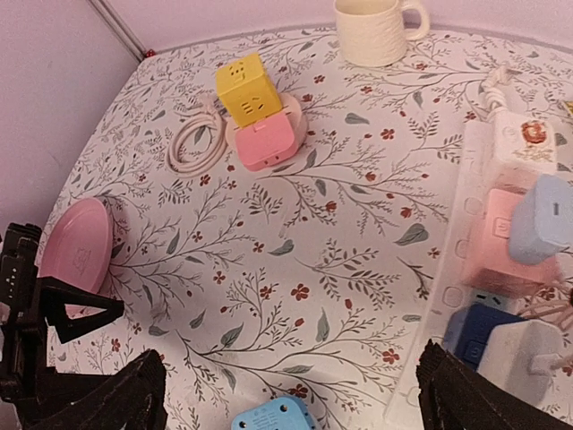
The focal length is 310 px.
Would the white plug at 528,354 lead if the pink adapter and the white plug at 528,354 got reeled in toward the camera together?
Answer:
yes
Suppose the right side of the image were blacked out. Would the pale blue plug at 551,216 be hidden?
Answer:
yes
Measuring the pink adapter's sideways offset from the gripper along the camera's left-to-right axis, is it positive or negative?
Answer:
positive
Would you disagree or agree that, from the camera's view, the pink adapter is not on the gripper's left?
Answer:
agree
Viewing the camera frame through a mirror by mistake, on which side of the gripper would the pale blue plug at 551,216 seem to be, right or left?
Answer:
left
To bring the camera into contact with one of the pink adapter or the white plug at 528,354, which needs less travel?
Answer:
the white plug
